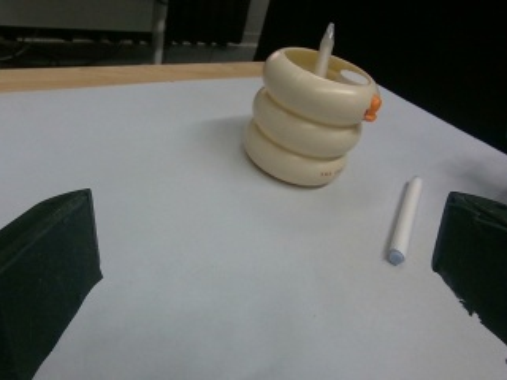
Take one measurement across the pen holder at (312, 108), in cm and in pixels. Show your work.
Physical span ≈ 9.4 cm
Edge pixels: (254, 102), (359, 133)
Apparent span = √((359 − 254)² + (133 − 102)²) = 109 px
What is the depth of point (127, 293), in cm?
19.4
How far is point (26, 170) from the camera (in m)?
0.250
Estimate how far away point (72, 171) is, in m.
0.261
